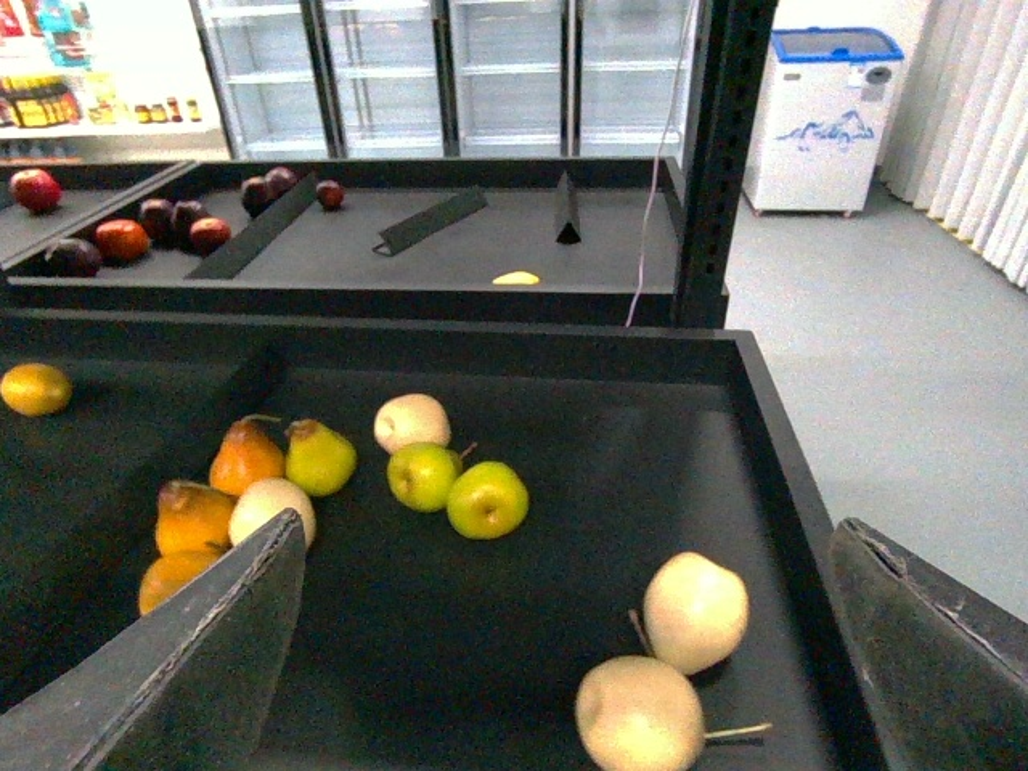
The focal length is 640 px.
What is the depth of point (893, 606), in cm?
8.5
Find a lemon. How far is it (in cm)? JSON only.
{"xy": [34, 389], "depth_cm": 81.0}
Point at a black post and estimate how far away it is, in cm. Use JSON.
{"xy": [733, 28], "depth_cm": 64.0}
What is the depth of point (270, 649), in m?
0.088
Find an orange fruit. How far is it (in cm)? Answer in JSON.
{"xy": [195, 513], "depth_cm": 57.5}
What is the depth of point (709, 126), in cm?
69.9
